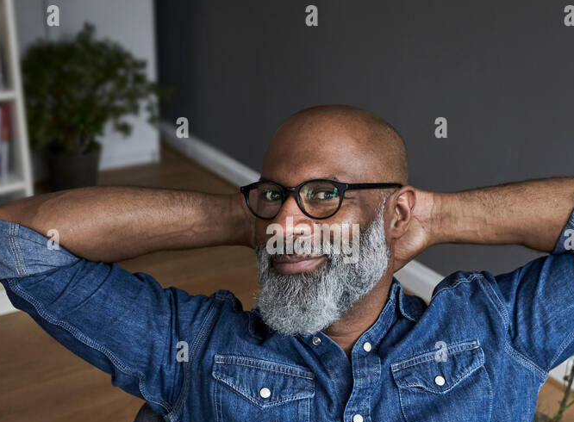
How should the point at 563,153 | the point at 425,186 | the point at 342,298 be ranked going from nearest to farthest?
the point at 342,298, the point at 563,153, the point at 425,186

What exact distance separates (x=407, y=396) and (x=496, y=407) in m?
0.14

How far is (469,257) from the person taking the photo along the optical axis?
120 inches

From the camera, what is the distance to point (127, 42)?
457 centimetres

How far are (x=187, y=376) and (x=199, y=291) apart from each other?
1999 mm

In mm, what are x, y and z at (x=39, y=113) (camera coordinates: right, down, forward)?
(-1088, -425, 3992)

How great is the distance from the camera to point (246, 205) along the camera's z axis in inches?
55.8

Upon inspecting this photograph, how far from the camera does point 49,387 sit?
9.31 feet

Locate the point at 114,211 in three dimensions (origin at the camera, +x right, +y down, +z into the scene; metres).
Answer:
(-0.27, 0.00, 1.40)

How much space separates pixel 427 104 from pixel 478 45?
1.08 ft

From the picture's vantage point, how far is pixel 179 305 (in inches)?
55.8

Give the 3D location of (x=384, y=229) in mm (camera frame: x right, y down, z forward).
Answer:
(151, 29, 1374)

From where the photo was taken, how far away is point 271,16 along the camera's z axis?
155 inches

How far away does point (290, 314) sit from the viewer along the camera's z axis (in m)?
1.31

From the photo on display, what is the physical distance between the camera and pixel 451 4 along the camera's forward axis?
2.95 m

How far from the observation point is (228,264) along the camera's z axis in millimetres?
3649

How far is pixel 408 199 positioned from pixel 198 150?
11.1 feet

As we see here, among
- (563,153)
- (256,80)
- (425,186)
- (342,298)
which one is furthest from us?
(256,80)

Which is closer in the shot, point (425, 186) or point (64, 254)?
point (64, 254)

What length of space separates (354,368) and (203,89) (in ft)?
11.4

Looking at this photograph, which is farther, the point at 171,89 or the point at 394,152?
the point at 171,89

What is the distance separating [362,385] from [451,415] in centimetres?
14

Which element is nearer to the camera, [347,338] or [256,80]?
[347,338]
